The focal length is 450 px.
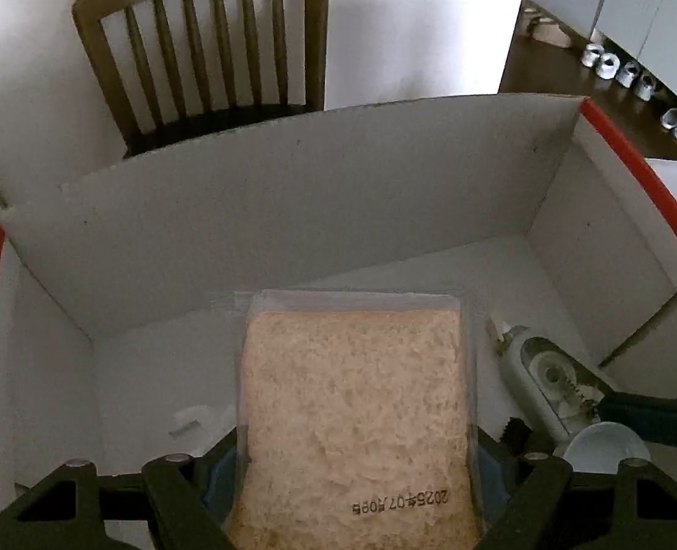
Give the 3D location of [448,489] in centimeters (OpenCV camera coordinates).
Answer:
(3.2, 6.2, 12.0)

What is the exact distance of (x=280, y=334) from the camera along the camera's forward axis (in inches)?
6.08

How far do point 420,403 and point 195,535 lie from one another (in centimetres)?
8.6

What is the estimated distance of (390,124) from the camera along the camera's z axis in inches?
7.14

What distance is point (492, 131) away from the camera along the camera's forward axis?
0.197 metres

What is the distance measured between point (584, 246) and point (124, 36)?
0.845 metres

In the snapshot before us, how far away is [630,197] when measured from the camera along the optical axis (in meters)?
0.177

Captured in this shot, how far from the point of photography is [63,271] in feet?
0.600

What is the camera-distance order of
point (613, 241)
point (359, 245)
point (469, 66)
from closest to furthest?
1. point (613, 241)
2. point (359, 245)
3. point (469, 66)

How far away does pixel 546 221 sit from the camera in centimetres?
25.2

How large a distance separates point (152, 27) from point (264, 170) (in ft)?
2.510

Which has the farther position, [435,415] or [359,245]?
[359,245]

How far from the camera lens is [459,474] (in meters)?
0.122

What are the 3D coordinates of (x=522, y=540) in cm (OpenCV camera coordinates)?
(3.0, 4.3, 6.1)

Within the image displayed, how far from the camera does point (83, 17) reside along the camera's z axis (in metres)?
0.611

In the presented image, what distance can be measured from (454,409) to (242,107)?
35.59 inches

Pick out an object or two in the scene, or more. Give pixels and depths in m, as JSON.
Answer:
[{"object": "brown wooden chair", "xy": [214, 40], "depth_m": 0.791}, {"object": "white plastic dispenser", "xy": [537, 370], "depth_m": 0.211}]

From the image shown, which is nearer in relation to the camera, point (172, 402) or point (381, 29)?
point (172, 402)
